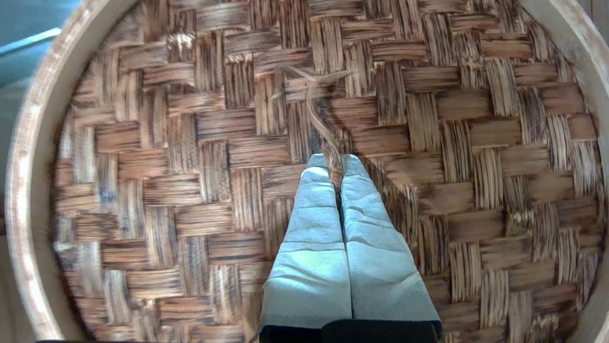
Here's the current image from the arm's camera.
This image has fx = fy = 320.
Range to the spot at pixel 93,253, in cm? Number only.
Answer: 14.5
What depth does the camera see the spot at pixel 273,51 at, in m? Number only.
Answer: 0.142
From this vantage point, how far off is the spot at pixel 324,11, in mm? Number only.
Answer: 143
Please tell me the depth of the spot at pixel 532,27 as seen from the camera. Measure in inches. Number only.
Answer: 5.6
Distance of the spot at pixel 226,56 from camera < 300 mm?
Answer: yes
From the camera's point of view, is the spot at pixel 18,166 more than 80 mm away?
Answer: yes
